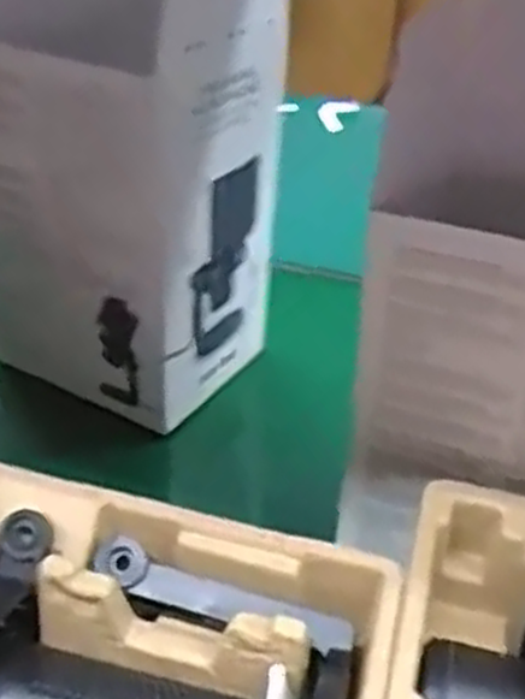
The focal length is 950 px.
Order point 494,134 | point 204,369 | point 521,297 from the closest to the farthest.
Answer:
point 521,297, point 494,134, point 204,369

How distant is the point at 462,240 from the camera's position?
375 millimetres

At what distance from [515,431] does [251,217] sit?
9.36 inches

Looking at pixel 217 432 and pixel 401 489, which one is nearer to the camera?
pixel 401 489

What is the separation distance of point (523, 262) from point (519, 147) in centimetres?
8.5

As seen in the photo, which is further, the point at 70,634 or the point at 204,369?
the point at 204,369

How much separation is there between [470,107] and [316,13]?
109.8 centimetres

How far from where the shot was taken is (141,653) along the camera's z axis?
0.393 m

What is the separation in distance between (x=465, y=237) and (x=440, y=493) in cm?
11.9

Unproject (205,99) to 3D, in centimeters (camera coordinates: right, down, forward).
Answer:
(-3.1, -13.5, 50.8)

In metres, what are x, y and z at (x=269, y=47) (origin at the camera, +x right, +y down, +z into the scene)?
(0.004, -0.171, 0.533)

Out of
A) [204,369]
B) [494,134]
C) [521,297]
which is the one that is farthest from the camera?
[204,369]

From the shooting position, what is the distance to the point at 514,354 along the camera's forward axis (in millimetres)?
396

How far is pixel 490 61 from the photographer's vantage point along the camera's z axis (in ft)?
1.324

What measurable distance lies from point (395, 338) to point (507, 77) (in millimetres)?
126

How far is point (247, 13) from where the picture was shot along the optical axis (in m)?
0.504

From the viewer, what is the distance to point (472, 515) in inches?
16.65

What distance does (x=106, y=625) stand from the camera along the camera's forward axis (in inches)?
15.43

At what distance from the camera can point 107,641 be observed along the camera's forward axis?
0.393 meters

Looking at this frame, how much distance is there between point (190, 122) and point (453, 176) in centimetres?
15.8

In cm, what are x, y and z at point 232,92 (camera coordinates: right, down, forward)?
(-1.6, -14.3, 52.5)

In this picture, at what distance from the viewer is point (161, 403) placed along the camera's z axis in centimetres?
58.3

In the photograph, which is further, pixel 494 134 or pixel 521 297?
pixel 494 134
